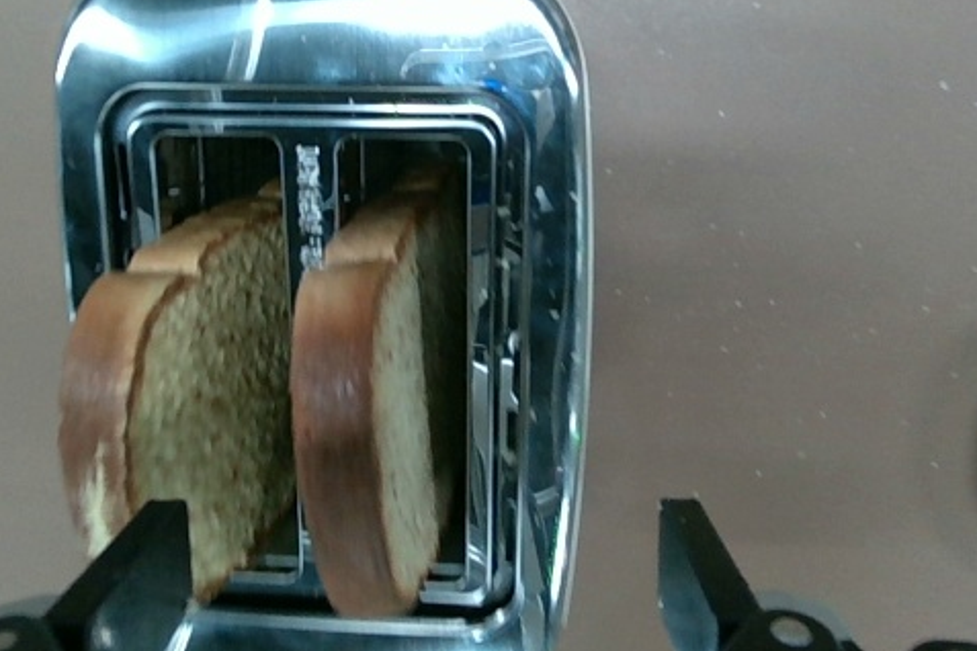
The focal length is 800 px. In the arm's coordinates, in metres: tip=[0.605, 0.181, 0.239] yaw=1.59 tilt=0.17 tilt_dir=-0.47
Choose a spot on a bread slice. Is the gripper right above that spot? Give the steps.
Bread slice: at (377, 365)
Going straight down, the gripper lands at: (461, 375)
Error right in the picture ≈ -0.017 m
Error up in the picture ≈ 0.019 m
Picture right, in the arm's axes = (cos(yaw), sin(yaw)) = (cos(1.59), sin(1.59)) = (-0.019, 1.000)
Picture up, in the arm's axes = (-sin(yaw), cos(yaw)) = (-1.000, -0.019)
Move = error right × picture right + error up × picture up = -0.017 × (-0.019, 1.000) + 0.019 × (-1.000, -0.019) = (-0.019, -0.017) m
Goal = tip + move = (0.605, 0.181) + (-0.019, -0.017) = (0.586, 0.164) m
Distance to move = √((-0.019)² + (-0.017)²) = 0.025 m
Lined up (within 0.02 m)? 0.025 ≥ 0.02, so no
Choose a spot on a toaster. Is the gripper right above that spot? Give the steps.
Toaster: at (314, 54)
Going straight down, the gripper lands at: (461, 375)
Error right in the picture ≈ -0.037 m
Error up in the picture ≈ 0.092 m
Picture right, in the arm's axes = (cos(yaw), sin(yaw)) = (cos(1.59), sin(1.59)) = (-0.019, 1.000)
Picture up, in the arm's axes = (-sin(yaw), cos(yaw)) = (-1.000, -0.019)
Move = error right × picture right + error up × picture up = -0.037 × (-0.019, 1.000) + 0.092 × (-1.000, -0.019) = (-0.091, -0.039) m
Goal = tip + move = (0.605, 0.181) + (-0.091, -0.039) = (0.514, 0.142) m
Distance to move = √((-0.091)² + (-0.039)²) = 0.099 m
Lined up (within 0.02 m)? 0.099 ≥ 0.02, so no
